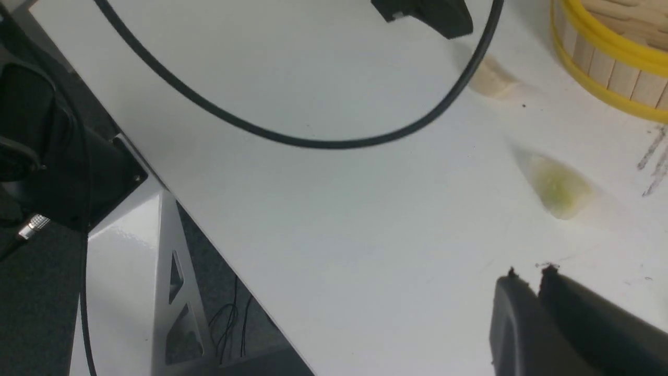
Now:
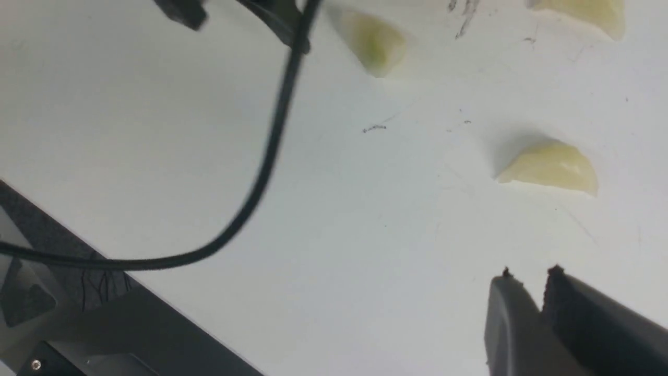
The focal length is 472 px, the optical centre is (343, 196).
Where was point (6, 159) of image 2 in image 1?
[219, 224]
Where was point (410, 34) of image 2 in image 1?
[596, 185]
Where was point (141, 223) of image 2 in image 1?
[316, 303]
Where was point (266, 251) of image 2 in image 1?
[424, 358]
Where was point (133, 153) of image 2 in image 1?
[322, 242]
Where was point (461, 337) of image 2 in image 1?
out of view
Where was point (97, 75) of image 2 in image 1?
[307, 172]
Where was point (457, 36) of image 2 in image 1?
[645, 195]
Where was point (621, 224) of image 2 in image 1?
out of view
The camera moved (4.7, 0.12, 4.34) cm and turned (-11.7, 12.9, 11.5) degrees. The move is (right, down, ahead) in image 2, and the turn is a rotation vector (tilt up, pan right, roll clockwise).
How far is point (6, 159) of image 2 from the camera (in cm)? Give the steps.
Match in image 1: (219, 224)
Lens distortion: small
Corrected for the turn = (219, 224) rotated by (11.7, -12.9, -11.5) degrees = (95, 164)
Parallax in x = 95 - 6 = 89 px
Pixels from centre = 95 - 343 = -248 px
Depth = (focal length × move right - pixels from centre × move ahead) / parallax = (472 × 4.7 - (-248) × 4.34) / 89 = (2218.4 - (-1076.32)) / 89 = 3294.72 / 89 = 37.0 cm
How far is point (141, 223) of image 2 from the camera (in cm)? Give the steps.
Match in image 1: (316, 303)
Lens distortion: small
Corrected for the turn = (316, 303) rotated by (11.7, -12.9, -11.5) degrees = (221, 221)
Parallax in x = 221 - 141 = 80 px
Pixels from centre = 221 - 343 = -122 px
Depth = (focal length × move right - pixels from centre × move ahead) / parallax = (472 × 4.7 - (-122) × 4.34) / 80 = (2218.4 - (-529.48)) / 80 = 2747.88 / 80 = 34.3 cm
